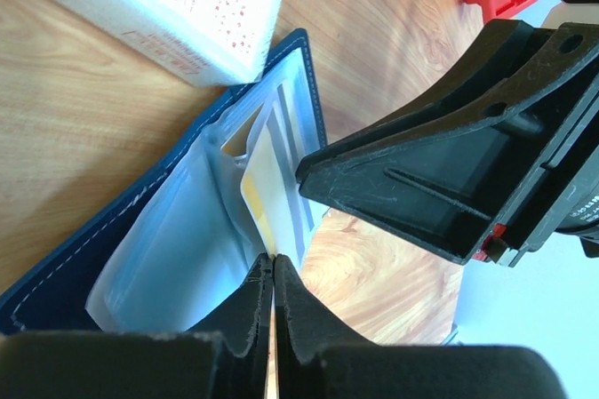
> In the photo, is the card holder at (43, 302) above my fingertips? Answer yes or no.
no
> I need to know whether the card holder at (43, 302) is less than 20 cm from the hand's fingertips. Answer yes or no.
yes
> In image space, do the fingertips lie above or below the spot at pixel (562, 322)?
above
